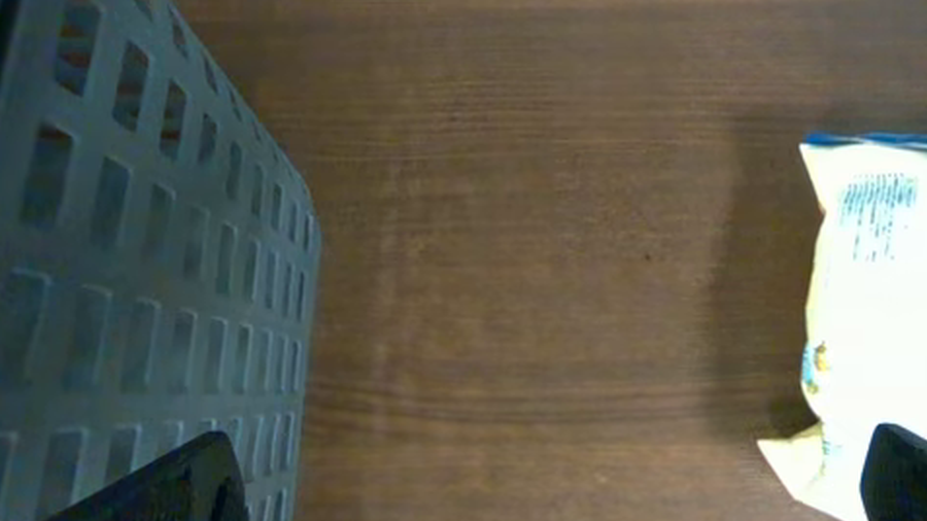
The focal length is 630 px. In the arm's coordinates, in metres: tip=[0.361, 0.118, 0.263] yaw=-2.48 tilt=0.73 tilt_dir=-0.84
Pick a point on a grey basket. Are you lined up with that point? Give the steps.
Grey basket: pixel (88, 277)
Spot straight below the gripper: (579, 429)
Error right in the image ≈ -0.120 m
Error up in the image ≈ 0.039 m
Image right, in the arm's axes = (cos(yaw), sin(yaw)) = (cos(-2.48), sin(-2.48)) = (-0.789, -0.614)
Image up, in the arm's axes = (-sin(yaw), cos(yaw)) = (0.614, -0.789)
Move = error right × image right + error up × image up = -0.120 × (-0.789, -0.614) + 0.039 × (0.614, -0.789) = (0.119, 0.043) m
Goal = tip + move = (0.361, 0.118) + (0.119, 0.043) = (0.480, 0.161) m
Length of the move = √(0.119² + 0.043²) = 0.127 m
Lined up (within 0.02 m)? 0.127 ≥ 0.02, so no
